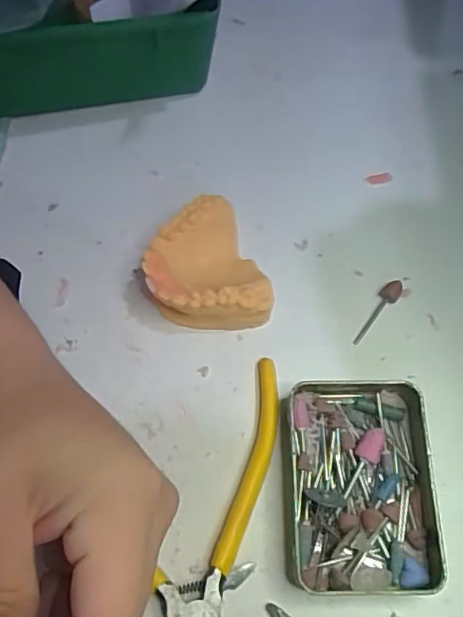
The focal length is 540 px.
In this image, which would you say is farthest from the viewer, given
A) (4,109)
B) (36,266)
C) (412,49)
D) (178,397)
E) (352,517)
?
(412,49)

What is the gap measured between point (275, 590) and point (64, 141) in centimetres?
29.0

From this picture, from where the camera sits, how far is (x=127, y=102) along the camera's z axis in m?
0.360

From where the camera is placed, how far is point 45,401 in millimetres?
180

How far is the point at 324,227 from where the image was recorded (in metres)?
0.323

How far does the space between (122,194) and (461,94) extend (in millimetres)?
241

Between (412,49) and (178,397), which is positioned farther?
(412,49)

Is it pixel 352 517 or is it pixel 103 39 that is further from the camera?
pixel 103 39

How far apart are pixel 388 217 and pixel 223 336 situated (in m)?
0.128

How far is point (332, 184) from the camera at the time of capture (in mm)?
337

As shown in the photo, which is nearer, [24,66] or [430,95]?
[24,66]

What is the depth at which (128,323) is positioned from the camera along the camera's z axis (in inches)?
11.71

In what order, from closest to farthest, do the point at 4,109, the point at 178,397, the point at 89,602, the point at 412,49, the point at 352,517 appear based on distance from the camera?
the point at 89,602 → the point at 352,517 → the point at 178,397 → the point at 4,109 → the point at 412,49

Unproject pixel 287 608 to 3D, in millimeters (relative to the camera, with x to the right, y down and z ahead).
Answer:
(26, 137, 239)

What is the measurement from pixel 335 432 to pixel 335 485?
2.5 cm

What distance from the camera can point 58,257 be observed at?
0.314 m

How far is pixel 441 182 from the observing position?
0.345m

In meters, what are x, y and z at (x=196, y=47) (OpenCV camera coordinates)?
(-0.020, -0.154, 0.327)

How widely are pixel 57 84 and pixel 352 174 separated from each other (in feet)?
0.615

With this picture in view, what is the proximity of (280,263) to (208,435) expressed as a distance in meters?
0.108

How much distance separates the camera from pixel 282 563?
0.248 m

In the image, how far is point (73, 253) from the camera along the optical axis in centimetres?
31.6

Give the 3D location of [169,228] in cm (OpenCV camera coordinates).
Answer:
(-3.3, -4.2, 28.7)
